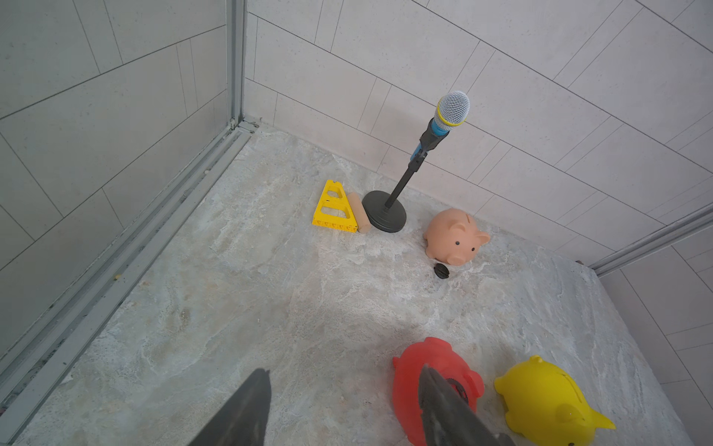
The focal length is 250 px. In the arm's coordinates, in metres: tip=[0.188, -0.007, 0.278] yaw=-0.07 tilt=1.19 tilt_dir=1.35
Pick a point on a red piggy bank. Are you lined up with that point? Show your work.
Red piggy bank: at (432, 352)
Going straight down, the gripper lands at: (265, 430)
Gap right in the image ≈ 0.193 m
Gap up in the image ≈ 0.078 m
Image right, in the arm's axes = (cos(yaw), sin(yaw)) = (cos(-0.07), sin(-0.07)) = (0.998, -0.070)
Image up, in the arm's axes = (-sin(yaw), cos(yaw)) = (0.070, 0.998)
Move = gap right · image right + gap up · image up = 0.193 · (0.998, -0.070) + 0.078 · (0.070, 0.998) = (0.198, 0.064) m
Target = tip + move = (0.188, -0.007) + (0.198, 0.064) = (0.386, 0.057) m
Distance to move = √(0.198² + 0.064²) = 0.208 m
Lined up (within 0.02 m)? 0.208 ≥ 0.02, so no
